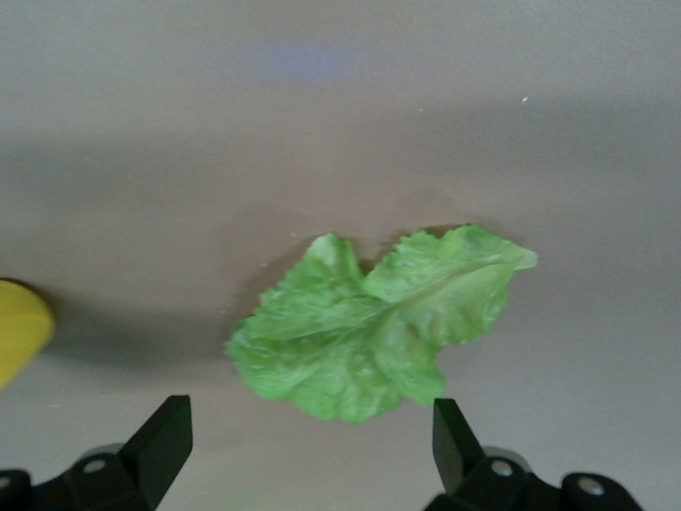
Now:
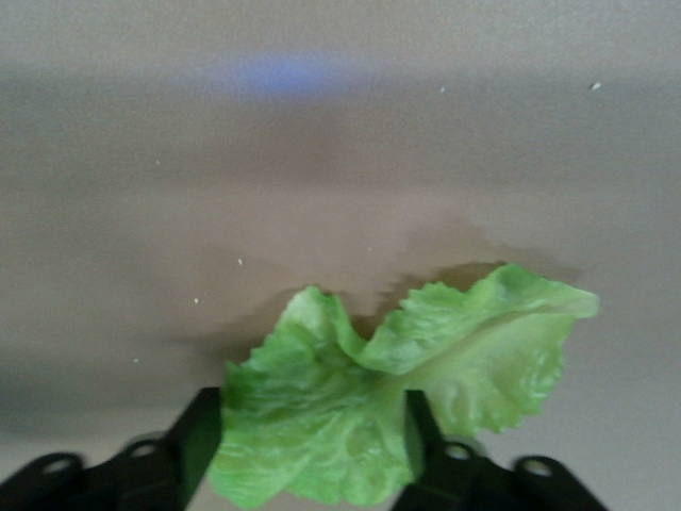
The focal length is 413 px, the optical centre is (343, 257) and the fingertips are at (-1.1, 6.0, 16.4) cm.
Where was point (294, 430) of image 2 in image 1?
[308, 343]
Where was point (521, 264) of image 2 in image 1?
[481, 225]
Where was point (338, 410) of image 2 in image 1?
[344, 331]
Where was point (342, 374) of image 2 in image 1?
[348, 301]
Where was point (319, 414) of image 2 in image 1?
[329, 332]
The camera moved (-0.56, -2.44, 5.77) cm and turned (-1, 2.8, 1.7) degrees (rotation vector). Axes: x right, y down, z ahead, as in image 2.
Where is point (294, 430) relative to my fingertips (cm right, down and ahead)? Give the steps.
Match in image 1: (308, 343)
Lens distortion: small
With the camera's turn undone = (308, 343) rotated by (1, -2.8, -1.7) degrees = (290, 337)
Disparity in y = 337 − 430 = -93 px
Pixels from centre = 337 − 257 = 80 px
Depth = (focal length × move down − pixels from centre × move ahead) ÷ disparity = (413 × (-2.44) − 80 × 5.77) ÷ (-93) = (-1007.72 − 461.6) ÷ (-93) = -1469.32 ÷ (-93) = 15.8 cm
Right of the camera = (x − centre x) × depth ÷ focal length = (294 − 343) × 15.8 ÷ 413 = -1.9 cm
Down from the camera = (y − centre y) × depth ÷ focal length = (430 − 257) × 15.8 ÷ 413 = 6.6 cm
From the fingertips = (right, down, depth) − fingertips = (-1.9, 6.6, 15.8) − (-1.1, 6.0, 16.4) = (-0.8, 0.6, -0.6) cm
Between the fingers? yes
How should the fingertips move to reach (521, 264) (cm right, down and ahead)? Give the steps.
Match in image 1: (481, 225)
Lens distortion: small
With the camera's turn undone = (481, 225) rotated by (1, -2.8, -1.7) degrees = (458, 215)
Disparity in x = 458 − 521 = -63 px
Pixels from centre = 458 − 343 = 115 px
Depth = (focal length × move right − pixels from centre × move ahead) ÷ disparity = (413 × (-0.56) − 115 × 5.77) ÷ (-63) = (-231.28 − 663.55) ÷ (-63) = -894.83 ÷ (-63) = 14.2 cm
Right of the camera = (x − centre x) × depth ÷ focal length = (521 − 343) × 14.2 ÷ 413 = 6.1 cm
Down from the camera = (y − centre y) × depth ÷ focal length = (264 − 257) × 14.2 ÷ 413 = 0.2 cm
From the fingertips = (right, down, depth) − fingertips = (6.1, 0.2, 14.2) − (-1.1, 6.0, 16.4) = (7.2, -5.8, -2.2) cm
Between the fingers? no
